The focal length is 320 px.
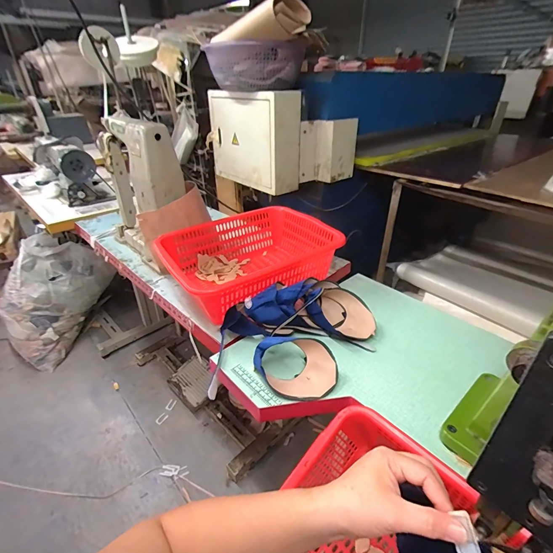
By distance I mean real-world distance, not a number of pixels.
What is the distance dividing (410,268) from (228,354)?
1.208 meters

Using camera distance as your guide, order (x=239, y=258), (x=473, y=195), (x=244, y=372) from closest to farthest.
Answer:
(x=244, y=372), (x=239, y=258), (x=473, y=195)

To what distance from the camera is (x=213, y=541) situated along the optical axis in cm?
31.0

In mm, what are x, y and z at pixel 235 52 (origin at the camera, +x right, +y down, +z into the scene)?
(-139, -754, 1062)

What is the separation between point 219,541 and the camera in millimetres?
310

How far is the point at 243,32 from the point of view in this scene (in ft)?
3.279

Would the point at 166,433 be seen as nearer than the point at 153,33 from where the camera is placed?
Yes

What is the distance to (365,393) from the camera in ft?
1.848

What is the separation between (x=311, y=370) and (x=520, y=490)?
38.7 cm

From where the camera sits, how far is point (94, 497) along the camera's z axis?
1069 millimetres

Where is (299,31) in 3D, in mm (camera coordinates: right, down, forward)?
(83, -868, 1118)

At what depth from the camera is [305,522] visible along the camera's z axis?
293 mm

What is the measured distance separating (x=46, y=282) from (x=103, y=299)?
372mm

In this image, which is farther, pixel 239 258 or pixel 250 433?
pixel 250 433

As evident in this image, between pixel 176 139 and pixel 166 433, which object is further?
pixel 176 139

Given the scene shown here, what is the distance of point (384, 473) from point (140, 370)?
1.493 m

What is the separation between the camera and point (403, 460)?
0.297 m

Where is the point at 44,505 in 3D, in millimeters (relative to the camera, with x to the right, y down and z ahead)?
(-767, 757, 1045)

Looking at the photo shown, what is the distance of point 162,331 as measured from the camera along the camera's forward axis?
5.698ft

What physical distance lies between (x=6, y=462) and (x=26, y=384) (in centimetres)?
35.2

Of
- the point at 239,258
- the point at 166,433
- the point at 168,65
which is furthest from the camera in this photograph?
the point at 168,65

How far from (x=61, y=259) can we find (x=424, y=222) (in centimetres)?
209.9

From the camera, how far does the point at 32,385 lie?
4.646ft
